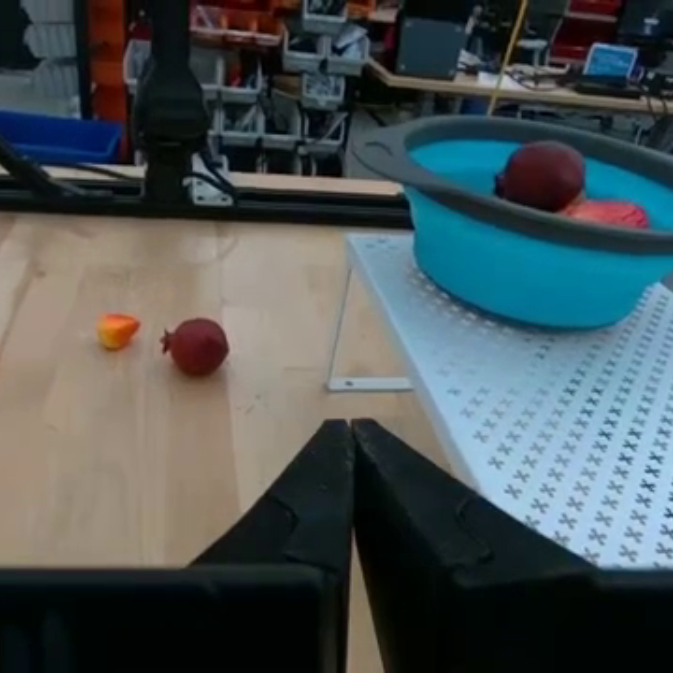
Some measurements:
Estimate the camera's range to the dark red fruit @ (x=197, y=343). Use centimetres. Its depth is about 48.9 centimetres.
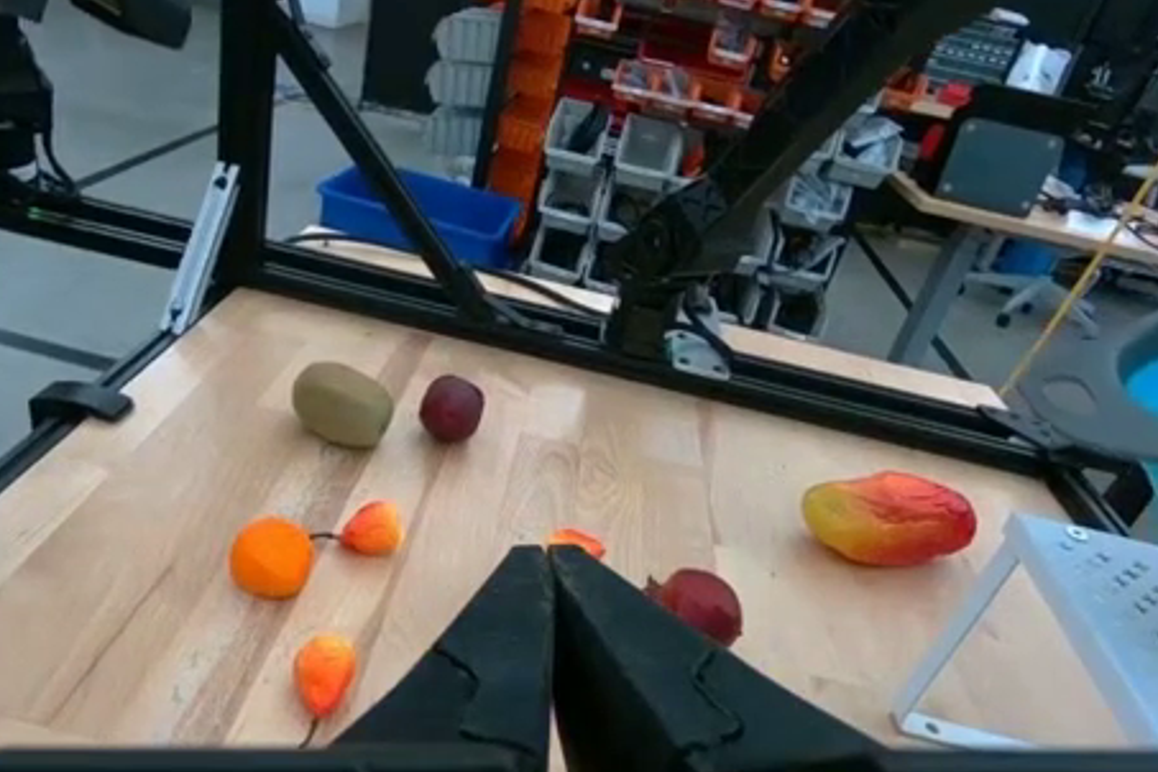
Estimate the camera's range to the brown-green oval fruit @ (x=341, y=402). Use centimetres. Its depth is about 54.8 centimetres.
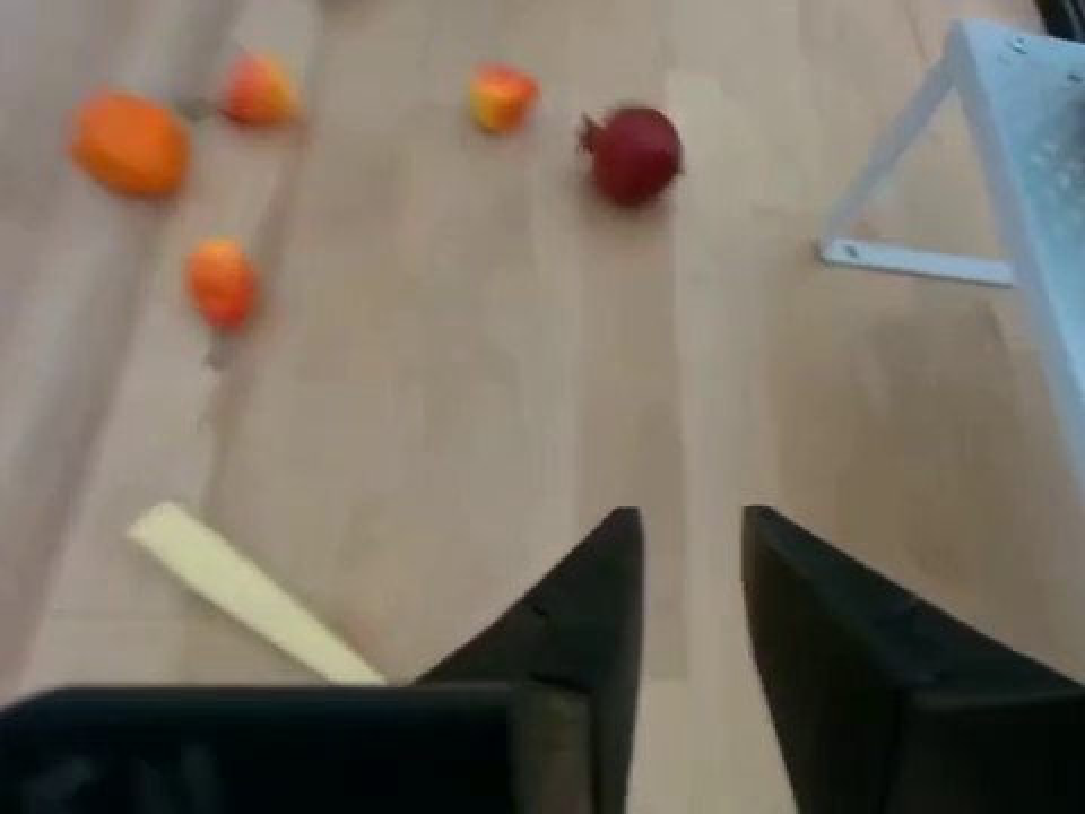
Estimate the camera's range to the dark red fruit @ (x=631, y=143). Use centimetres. Its depth is about 35.8 centimetres.
